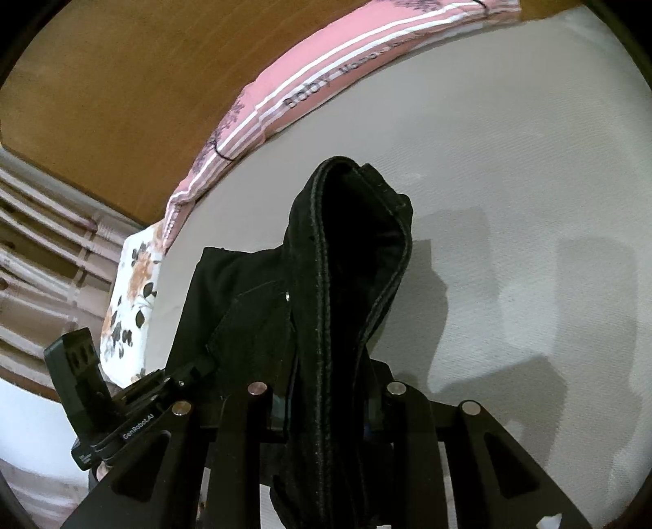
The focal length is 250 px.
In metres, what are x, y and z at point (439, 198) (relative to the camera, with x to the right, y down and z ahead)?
(0.092, -0.062, 0.180)

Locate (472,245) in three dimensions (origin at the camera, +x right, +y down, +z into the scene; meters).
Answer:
(0.104, -0.021, 0.153)

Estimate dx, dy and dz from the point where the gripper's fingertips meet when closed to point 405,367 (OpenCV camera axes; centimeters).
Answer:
(5.4, 2.6, 2.8)

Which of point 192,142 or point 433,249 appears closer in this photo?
point 433,249

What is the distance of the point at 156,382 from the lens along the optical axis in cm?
18.6

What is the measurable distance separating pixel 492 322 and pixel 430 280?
0.054 metres

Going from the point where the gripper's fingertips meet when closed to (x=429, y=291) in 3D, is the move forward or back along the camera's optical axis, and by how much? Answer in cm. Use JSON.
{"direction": "forward", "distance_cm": 3.5}

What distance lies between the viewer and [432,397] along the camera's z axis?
0.138 meters

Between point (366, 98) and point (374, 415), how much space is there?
37.3 cm

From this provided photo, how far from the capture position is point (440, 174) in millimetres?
185

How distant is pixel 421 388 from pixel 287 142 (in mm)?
404

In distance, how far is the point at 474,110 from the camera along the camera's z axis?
0.578 ft

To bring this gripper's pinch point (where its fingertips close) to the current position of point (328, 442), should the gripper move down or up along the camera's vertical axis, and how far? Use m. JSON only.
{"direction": "down", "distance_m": 0.023}

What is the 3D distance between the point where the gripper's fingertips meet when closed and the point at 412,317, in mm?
71

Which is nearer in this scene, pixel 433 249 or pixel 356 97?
pixel 433 249

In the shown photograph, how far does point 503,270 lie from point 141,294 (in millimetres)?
846

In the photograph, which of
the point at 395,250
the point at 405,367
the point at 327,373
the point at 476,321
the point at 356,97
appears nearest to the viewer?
the point at 327,373

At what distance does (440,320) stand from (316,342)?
0.342 feet

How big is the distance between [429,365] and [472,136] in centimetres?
19.9

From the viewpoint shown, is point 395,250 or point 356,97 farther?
point 356,97

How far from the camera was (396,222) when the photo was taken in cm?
10.1

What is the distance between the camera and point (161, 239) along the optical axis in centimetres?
68.6

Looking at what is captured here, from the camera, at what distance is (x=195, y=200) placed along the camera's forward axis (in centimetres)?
64.4

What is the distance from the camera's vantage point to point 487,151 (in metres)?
0.160

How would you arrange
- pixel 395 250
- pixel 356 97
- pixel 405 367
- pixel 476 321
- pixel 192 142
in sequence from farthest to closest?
pixel 192 142, pixel 356 97, pixel 405 367, pixel 476 321, pixel 395 250

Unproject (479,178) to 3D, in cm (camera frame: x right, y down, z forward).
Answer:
(12.4, -7.8, 16.1)

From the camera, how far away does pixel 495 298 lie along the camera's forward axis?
0.133 m
